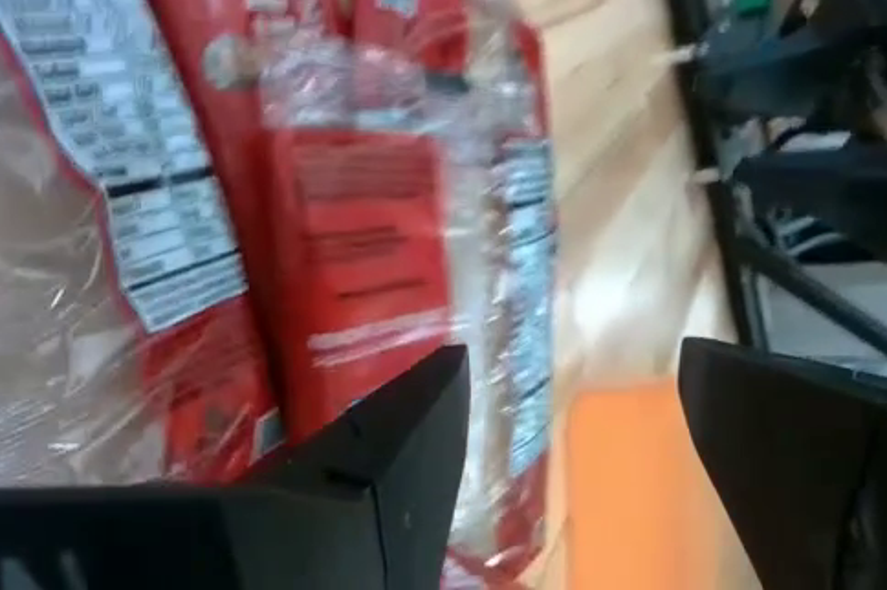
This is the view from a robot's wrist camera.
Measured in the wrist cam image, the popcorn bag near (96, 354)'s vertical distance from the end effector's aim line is 0.3 centimeters up.
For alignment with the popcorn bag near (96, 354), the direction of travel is left.
